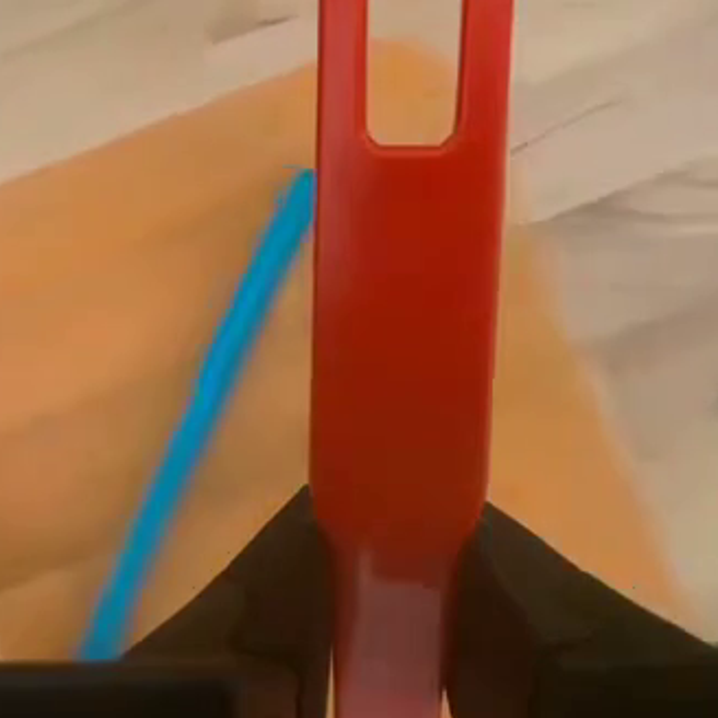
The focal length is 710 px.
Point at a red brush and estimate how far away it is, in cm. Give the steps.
Pixel: (399, 281)
Edge pixels: (312, 383), (491, 389)
Size in the image = sqrt((491 - 312)^2 + (389 - 383)^2) = 179 px
Actual size: about 2.1 cm
Distance = focal length * actual size / size in the image = 710 * 2.1 / 179 = 8.3 cm
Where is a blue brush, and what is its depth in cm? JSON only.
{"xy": [200, 421], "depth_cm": 21.7}
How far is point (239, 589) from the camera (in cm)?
7.0
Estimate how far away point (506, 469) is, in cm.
23.9
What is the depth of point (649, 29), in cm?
25.4
